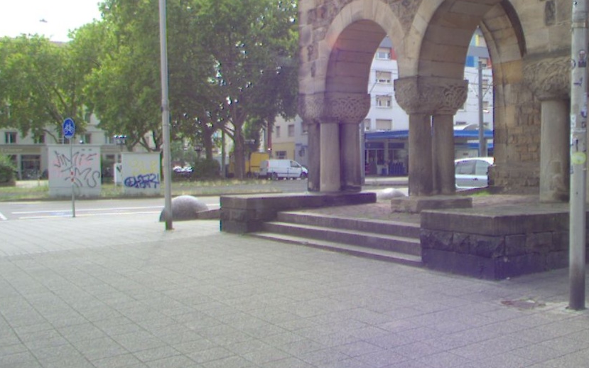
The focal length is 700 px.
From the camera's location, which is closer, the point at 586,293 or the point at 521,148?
the point at 586,293

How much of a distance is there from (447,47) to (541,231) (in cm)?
438

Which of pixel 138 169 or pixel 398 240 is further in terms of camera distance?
pixel 138 169

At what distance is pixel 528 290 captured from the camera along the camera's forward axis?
22.0 ft

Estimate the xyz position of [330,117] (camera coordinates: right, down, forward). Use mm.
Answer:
(693, -1216, 13287)

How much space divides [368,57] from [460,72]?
2649 millimetres

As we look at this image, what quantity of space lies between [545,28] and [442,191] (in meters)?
3.42

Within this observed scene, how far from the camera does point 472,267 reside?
741cm

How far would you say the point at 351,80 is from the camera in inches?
529

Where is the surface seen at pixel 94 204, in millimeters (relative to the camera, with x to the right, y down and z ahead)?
(-7582, 733, 27332)

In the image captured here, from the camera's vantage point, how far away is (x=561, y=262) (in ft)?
24.9

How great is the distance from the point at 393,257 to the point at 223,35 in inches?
2387

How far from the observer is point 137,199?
97.8ft

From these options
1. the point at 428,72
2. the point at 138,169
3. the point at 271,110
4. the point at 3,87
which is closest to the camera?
the point at 428,72

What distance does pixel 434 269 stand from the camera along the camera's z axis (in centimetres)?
796

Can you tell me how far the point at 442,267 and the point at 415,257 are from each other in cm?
82

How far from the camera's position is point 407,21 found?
1097cm

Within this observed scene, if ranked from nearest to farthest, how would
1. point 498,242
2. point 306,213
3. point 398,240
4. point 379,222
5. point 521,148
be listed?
point 498,242
point 398,240
point 379,222
point 306,213
point 521,148

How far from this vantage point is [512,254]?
720cm

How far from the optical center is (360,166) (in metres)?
13.7

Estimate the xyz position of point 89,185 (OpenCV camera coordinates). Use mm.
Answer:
(-8526, 68, 30134)

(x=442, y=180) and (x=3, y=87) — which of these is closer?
(x=442, y=180)

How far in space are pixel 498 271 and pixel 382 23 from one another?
18.7 feet
